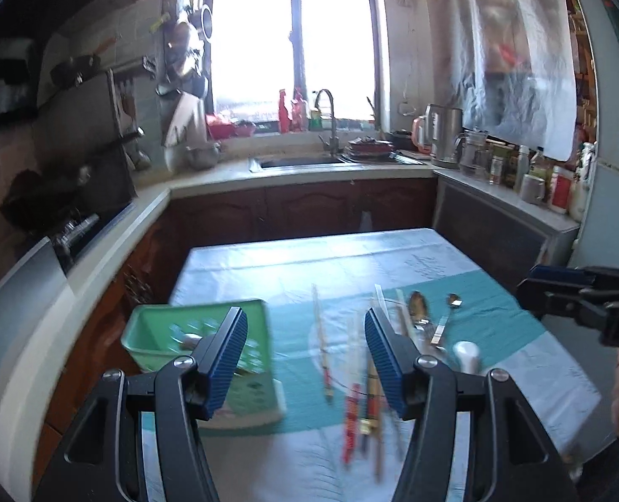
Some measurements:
how far between point (x=113, y=169) and point (x=115, y=283)
Report lengths in mm.
457 millimetres
Checking: how far is point (x=349, y=132) from point (x=364, y=106) in mm?
258 millimetres
Tell me if point (x=115, y=283) is beyond 200 millimetres from the camera. True or false?
True
Estimate how far from the lens point (x=113, y=169) is. Report lengths in mm.
642 millimetres
